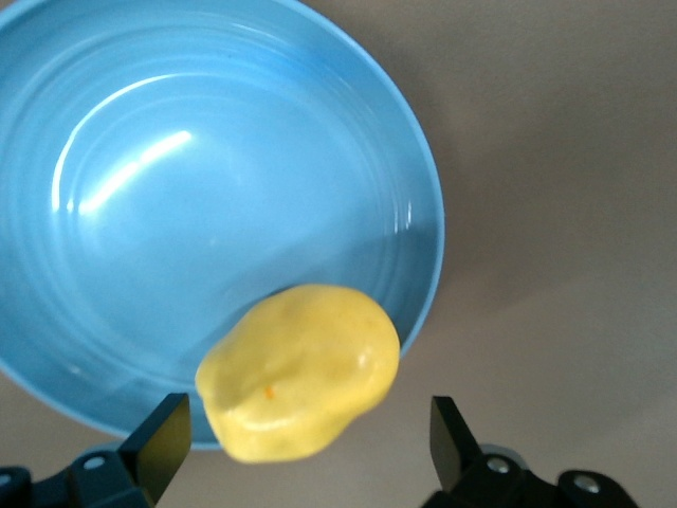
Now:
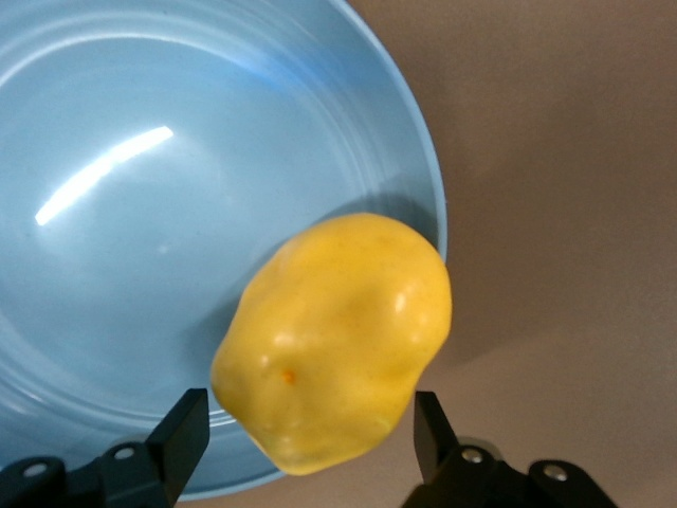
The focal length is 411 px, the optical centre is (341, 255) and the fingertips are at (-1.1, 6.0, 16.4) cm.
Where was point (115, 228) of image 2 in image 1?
[157, 212]
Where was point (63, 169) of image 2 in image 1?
[114, 163]
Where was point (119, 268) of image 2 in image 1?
[158, 245]
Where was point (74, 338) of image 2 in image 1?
[117, 302]
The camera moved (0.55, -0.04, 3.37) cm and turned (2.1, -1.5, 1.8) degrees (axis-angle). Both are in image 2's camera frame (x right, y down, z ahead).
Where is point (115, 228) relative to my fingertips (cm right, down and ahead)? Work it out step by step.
In image 1: (157, 212)
Lens distortion: small
Without the rotation = (157, 212) rotated by (-2.1, 1.5, -1.8) degrees = (169, 233)
Parallax in x = 169 - 115 = 54 px
Pixels from centre = 169 - 341 = -172 px
Depth = (focal length * move right - pixels from centre * move ahead) / parallax = (411 * 0.55 - (-172) * 3.37) / 54 = (226.05 - (-579.64)) / 54 = 805.69 / 54 = 14.9 cm
Right of the camera = (x - centre x) * depth / focal length = (115 - 341) * 14.9 / 411 = -8.2 cm
Down from the camera = (y - centre y) * depth / focal length = (228 - 255) * 14.9 / 411 = -1.0 cm
From the fingertips = (right, down, depth) - fingertips = (-8.2, -1.0, 14.9) - (-1.1, 6.0, 16.4) = (-7.1, -7.0, -1.5) cm
Would the fingertips close on that exact spot? no
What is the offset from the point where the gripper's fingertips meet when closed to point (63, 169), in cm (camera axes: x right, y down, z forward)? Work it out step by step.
In image 1: (114, 163)
Lens distortion: small
Without the rotation = (114, 163) rotated by (-2.1, 1.5, -1.8) degrees = (127, 187)
Parallax in x = 127 - 63 = 64 px
Pixels from centre = 127 - 341 = -214 px
Depth = (focal length * move right - pixels from centre * move ahead) / parallax = (411 * 0.55 - (-214) * 3.37) / 64 = (226.05 - (-721.18)) / 64 = 947.23 / 64 = 14.8 cm
Right of the camera = (x - centre x) * depth / focal length = (63 - 341) * 14.8 / 411 = -10.0 cm
Down from the camera = (y - centre y) * depth / focal length = (169 - 255) * 14.8 / 411 = -3.1 cm
From the fingertips = (right, down, depth) - fingertips = (-10.0, -3.1, 14.8) - (-1.1, 6.0, 16.4) = (-8.9, -9.1, -1.6) cm
Would the fingertips close on that exact spot? no
